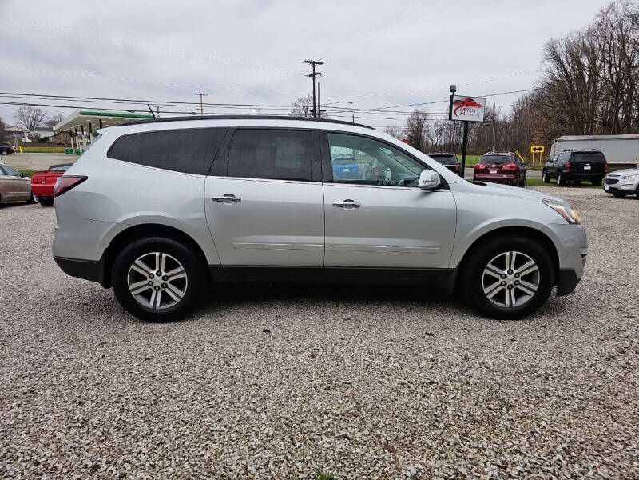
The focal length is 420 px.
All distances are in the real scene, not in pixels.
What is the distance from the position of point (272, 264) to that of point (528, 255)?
2.29 meters

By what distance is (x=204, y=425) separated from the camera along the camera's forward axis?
2320 millimetres

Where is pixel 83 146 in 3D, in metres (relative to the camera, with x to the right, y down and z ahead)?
(-30.91, -12.29, 54.47)

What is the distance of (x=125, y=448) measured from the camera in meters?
2.13

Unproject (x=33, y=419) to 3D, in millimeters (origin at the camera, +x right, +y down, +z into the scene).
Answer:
(-1618, 1016, 2357)

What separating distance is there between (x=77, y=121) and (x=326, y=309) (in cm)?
5050

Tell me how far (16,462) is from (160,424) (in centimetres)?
66

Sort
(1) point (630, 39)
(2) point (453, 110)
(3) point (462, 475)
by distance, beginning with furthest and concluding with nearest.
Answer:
(1) point (630, 39) → (2) point (453, 110) → (3) point (462, 475)

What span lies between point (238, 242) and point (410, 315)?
1761mm

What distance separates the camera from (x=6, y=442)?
85.4 inches

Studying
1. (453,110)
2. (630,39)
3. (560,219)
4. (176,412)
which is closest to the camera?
(176,412)

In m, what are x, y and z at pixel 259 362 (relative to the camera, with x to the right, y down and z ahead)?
(-0.44, 0.90, 3.05)

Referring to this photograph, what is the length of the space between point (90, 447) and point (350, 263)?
2.34 m

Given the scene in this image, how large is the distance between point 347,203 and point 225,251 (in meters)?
1.17

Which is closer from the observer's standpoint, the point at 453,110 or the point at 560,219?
the point at 560,219

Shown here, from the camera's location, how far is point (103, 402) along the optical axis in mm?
2543

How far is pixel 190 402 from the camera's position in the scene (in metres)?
2.55

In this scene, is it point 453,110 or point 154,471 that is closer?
point 154,471

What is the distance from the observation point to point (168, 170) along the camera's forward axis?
146 inches

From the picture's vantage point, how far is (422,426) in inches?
91.4

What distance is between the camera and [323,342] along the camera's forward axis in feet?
11.1

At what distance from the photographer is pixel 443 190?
3756 millimetres

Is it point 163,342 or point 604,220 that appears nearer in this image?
point 163,342
